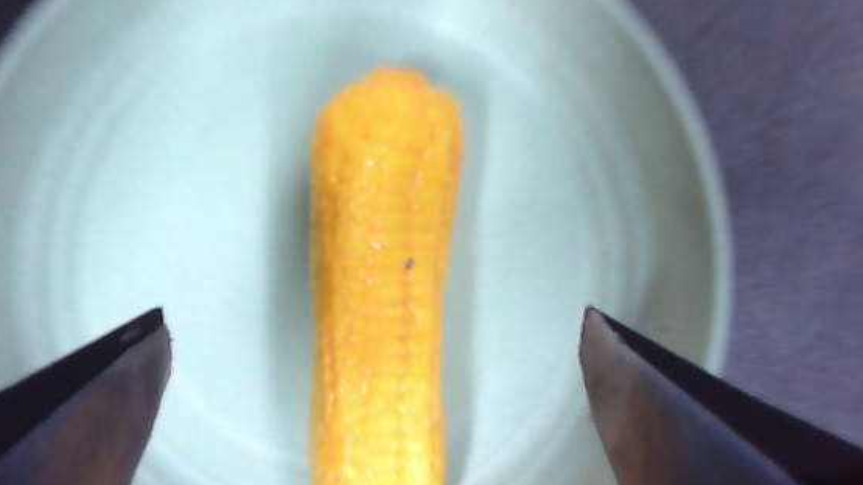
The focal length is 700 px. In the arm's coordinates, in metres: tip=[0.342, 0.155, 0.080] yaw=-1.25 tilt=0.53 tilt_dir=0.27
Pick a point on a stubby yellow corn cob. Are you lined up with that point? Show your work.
Stubby yellow corn cob: at (387, 139)
Spot straight below the gripper: (371, 321)
Offset right in the image ~ 0.003 m
Offset up in the image ~ 0.044 m
Image right, in the arm's axes = (cos(yaw), sin(yaw)) = (cos(-1.25), sin(-1.25)) = (0.315, -0.949)
Image up, in the arm's axes = (-sin(yaw), cos(yaw)) = (0.949, 0.315)
Move = offset right * image right + offset up * image up = 0.003 * (0.315, -0.949) + 0.044 * (0.949, 0.315) = (0.043, 0.011) m
Goal = tip + move = (0.342, 0.155) + (0.043, 0.011) = (0.385, 0.166) m
Length of the move = sqrt(0.043**2 + 0.011**2) = 0.044 m
Lined up (within 0.02 m)? 0.044 >= 0.02, so no
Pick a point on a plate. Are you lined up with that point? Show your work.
Plate: at (125, 176)
Spot straight below the gripper: (371, 321)
Offset right in the image ~ -0.071 m
Offset up in the image ~ 0.040 m
Image right, in the arm's axes = (cos(yaw), sin(yaw)) = (cos(-1.25), sin(-1.25)) = (0.315, -0.949)
Image up, in the arm's axes = (-sin(yaw), cos(yaw)) = (0.949, 0.315)
Move = offset right * image right + offset up * image up = -0.071 * (0.315, -0.949) + 0.040 * (0.949, 0.315) = (0.016, 0.080) m
Goal = tip + move = (0.342, 0.155) + (0.016, 0.080) = (0.358, 0.235) m
Length of the move = sqrt(0.016**2 + 0.080**2) = 0.082 m
Lined up (within 0.02 m)? 0.082 >= 0.02, so no
